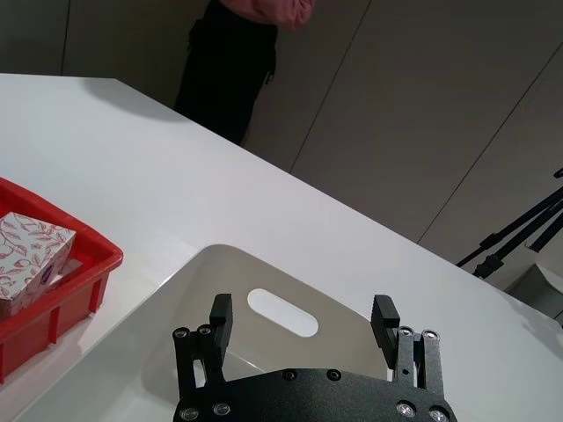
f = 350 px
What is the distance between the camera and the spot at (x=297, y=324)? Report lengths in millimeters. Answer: Approx. 483 mm
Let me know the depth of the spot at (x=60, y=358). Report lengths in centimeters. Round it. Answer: Approx. 32 cm
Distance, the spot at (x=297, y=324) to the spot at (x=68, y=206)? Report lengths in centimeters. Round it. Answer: Approx. 37 cm
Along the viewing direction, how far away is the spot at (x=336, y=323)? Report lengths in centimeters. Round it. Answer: Approx. 36 cm
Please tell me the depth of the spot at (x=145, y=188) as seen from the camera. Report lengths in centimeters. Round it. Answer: Approx. 61 cm
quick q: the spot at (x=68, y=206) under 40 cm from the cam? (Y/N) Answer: N
